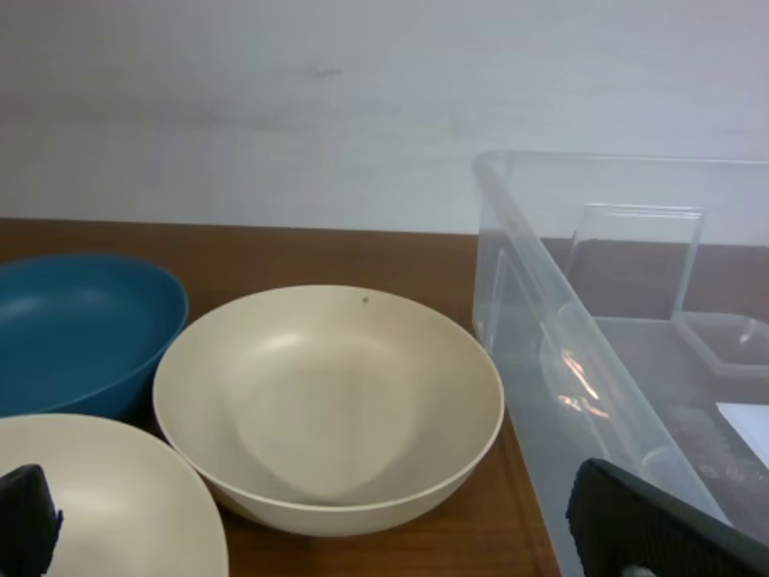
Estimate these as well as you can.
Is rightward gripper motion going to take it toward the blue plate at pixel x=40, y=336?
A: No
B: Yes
A

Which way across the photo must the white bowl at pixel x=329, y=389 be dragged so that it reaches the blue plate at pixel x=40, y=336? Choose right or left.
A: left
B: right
A

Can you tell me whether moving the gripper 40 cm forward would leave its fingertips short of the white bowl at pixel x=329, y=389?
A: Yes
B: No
B

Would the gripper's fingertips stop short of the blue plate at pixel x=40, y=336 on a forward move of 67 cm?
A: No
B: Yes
A

